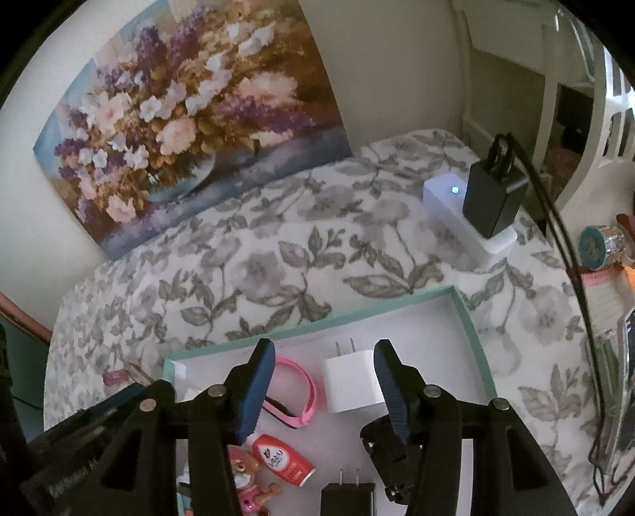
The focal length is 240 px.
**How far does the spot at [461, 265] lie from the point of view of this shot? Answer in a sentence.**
I'd say 0.214m.

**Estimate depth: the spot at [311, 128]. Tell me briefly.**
Approximately 0.307m.

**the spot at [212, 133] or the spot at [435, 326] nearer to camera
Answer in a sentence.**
The spot at [435, 326] sits closer.

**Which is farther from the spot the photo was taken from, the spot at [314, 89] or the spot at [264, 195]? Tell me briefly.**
The spot at [264, 195].

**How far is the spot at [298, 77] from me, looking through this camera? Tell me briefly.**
Roughly 0.247m.

